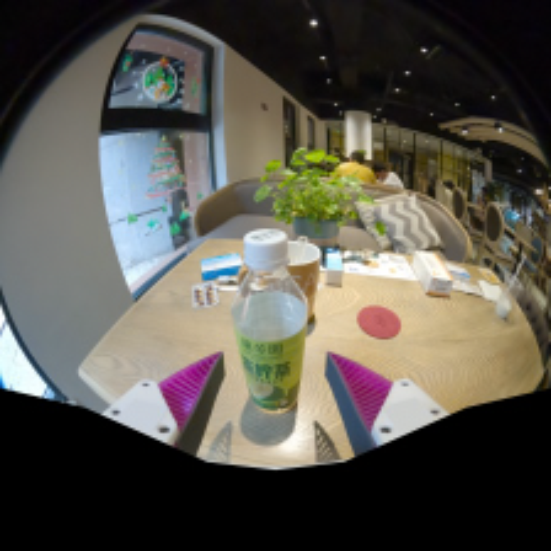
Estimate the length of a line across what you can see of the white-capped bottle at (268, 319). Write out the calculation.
Actual span ~ 5.5 cm
Opposite edges: (234, 319), (306, 319)
Span in the image = 306 - 234 = 72 px
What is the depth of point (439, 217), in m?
1.153
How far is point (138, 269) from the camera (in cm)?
109.4
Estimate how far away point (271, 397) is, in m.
0.199
